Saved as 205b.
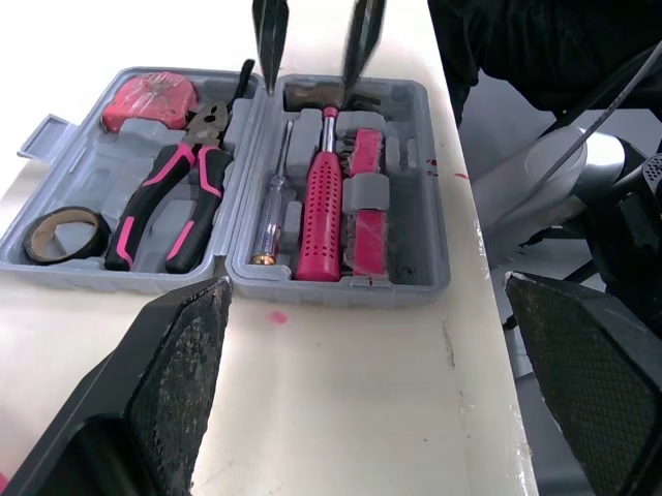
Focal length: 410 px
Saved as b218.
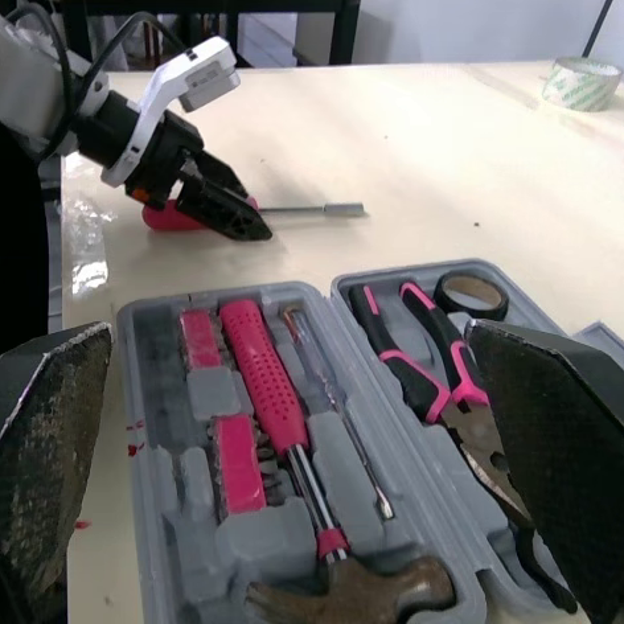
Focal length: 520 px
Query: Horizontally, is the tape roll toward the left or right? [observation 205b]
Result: Left.
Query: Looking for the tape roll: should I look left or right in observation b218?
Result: Right.
